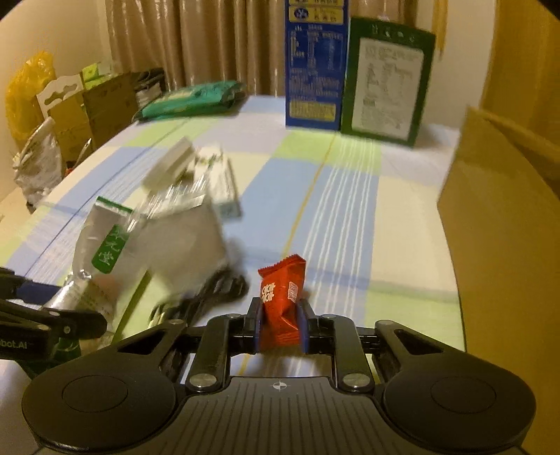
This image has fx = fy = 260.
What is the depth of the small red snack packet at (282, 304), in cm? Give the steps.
Actual span ≈ 4.5 cm
Edges: (281, 261), (284, 346)
Apparent span = sqrt((284 - 281)^2 + (346 - 261)^2) = 85 px
Distance from the camera = focal length * actual span / apparent span = 260 * 4.5 / 85 = 13.8 cm
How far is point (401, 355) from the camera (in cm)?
6.5
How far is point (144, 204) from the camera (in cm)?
17.1
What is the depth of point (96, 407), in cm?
3.8
